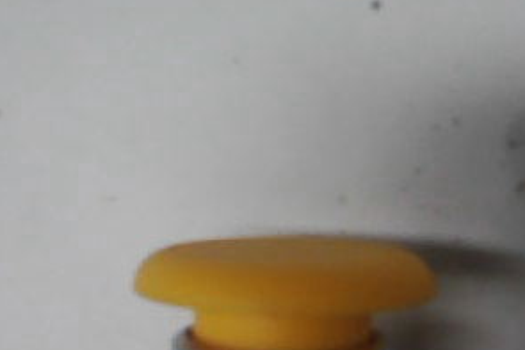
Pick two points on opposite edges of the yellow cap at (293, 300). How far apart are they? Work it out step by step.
Actual size ≈ 3.3 cm
Edge pixels: (153, 300), (428, 300)
Size in the image = 428 - 153 = 275 px
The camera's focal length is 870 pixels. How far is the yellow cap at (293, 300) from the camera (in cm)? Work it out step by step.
Distance = focal length · actual size / size in the image = 870 · 3.3 / 275 = 10.4 cm
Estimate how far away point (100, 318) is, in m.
0.153
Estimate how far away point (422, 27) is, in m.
0.132
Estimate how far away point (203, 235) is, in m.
0.145
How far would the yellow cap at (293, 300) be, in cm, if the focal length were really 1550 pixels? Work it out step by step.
Distance = focal length · actual size / size in the image = 1550 · 3.3 / 275 = 18.6 cm
